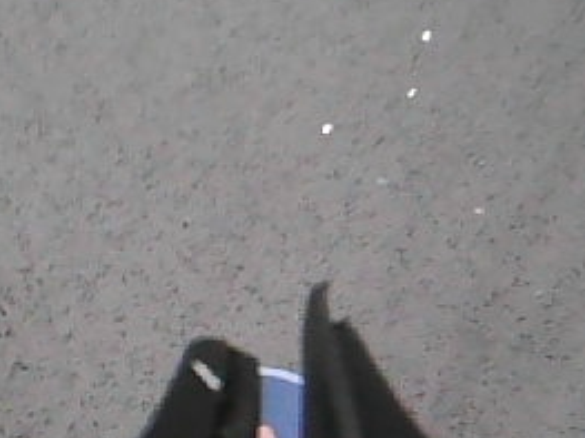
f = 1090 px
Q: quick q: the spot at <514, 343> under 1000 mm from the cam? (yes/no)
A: yes
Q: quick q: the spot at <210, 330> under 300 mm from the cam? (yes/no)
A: no
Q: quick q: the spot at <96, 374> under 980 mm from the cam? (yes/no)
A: yes
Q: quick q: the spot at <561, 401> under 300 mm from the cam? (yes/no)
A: no
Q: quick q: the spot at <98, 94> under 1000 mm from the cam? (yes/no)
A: yes
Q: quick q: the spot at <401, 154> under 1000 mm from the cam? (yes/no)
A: yes
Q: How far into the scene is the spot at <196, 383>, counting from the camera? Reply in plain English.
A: The depth at the spot at <196, 383> is 101 mm.
